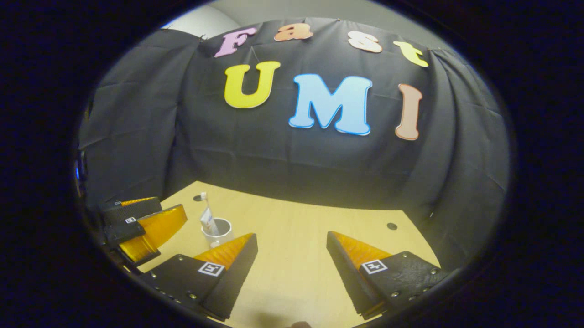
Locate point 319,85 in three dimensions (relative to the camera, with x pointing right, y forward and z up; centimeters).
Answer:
(11.2, 53.1, 40.0)

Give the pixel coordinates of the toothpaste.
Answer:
[208,221]

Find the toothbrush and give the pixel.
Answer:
[203,198]

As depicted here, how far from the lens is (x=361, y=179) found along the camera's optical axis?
0.593 meters

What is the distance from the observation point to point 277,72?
1.795 feet

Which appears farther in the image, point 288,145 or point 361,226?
point 288,145

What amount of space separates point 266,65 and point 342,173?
69.1 cm

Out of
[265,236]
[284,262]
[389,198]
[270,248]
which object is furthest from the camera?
[389,198]

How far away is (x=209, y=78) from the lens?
59.9 cm

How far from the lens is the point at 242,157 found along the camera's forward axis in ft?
2.234

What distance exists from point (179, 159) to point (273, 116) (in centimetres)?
66.3

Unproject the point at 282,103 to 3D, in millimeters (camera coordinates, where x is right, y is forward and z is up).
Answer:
(-45, 582, 320)

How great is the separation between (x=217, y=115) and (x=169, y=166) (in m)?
0.503

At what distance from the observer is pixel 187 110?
65.0 centimetres

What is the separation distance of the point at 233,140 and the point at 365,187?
673 mm

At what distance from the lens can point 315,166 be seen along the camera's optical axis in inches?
24.57

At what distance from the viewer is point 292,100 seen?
1.876ft

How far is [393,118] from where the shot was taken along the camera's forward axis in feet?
1.625

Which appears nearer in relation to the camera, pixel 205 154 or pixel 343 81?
pixel 343 81
